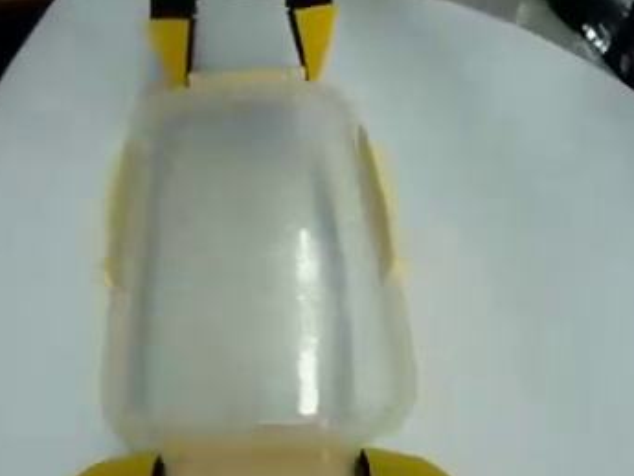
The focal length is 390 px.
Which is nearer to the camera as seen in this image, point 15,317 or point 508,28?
point 15,317

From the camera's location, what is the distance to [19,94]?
0.23 meters

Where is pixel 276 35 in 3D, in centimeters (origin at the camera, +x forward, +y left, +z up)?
(31.9, 3.1, 18.4)

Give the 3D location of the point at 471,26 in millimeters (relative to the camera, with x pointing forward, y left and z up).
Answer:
(442, -218, 285)

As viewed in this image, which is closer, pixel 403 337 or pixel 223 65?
pixel 403 337

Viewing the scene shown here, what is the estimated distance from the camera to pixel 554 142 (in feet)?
1.14

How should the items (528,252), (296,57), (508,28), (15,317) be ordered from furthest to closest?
(508,28), (296,57), (528,252), (15,317)

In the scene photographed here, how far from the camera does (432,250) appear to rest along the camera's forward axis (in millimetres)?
238

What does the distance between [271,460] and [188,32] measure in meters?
0.19

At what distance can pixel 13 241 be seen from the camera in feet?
0.58

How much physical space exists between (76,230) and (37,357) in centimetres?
7.6

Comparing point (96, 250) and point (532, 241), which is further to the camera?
point (532, 241)

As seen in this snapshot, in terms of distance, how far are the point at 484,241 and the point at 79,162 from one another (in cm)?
27.4

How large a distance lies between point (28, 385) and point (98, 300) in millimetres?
60

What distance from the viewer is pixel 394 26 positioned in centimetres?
37.9

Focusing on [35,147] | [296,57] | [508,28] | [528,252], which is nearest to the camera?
[35,147]

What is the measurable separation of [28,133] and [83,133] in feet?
0.15

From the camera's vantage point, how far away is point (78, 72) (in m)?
0.25

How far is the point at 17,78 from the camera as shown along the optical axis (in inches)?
9.43

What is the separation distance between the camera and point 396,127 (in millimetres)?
286

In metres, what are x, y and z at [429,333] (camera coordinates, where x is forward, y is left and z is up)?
(0.210, -0.065, -0.053)

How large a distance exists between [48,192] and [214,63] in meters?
0.16

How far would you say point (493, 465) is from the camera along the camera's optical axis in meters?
0.18
